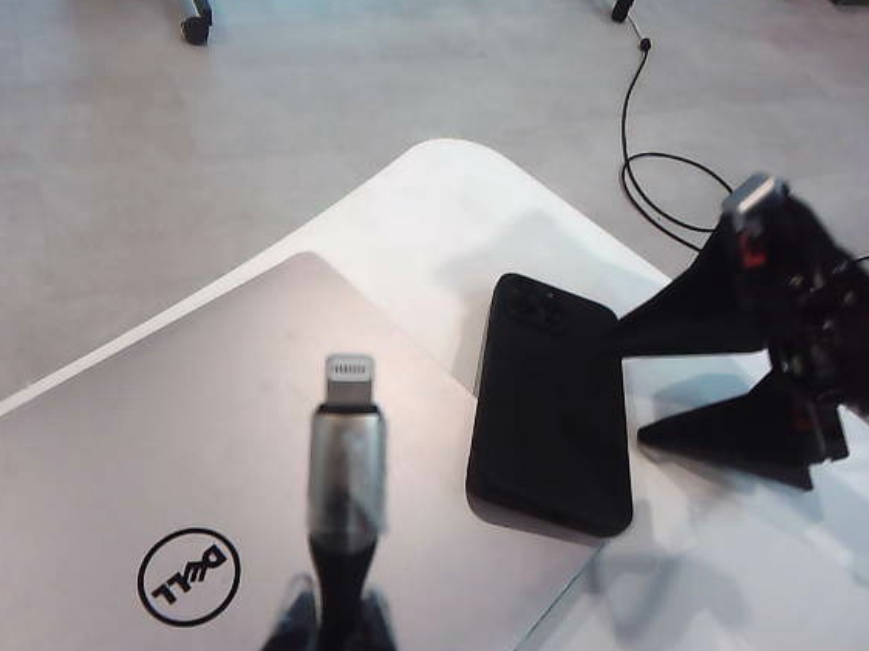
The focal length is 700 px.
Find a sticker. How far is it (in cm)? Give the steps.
Position in the image: (189, 574)
Endpoints: (138, 577), (238, 577)
Span in pixels = 238 - 138 = 100 px
Real span: about 4.0 cm
Depth = focal length * real span / span in pixels = 700 * 4.0 / 100 = 28.0 cm
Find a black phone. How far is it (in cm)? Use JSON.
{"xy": [549, 460], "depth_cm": 34.3}
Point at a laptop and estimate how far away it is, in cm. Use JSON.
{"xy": [144, 486], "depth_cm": 30.7}
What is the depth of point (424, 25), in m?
1.95
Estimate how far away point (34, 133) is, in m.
1.43
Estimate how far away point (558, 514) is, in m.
0.33
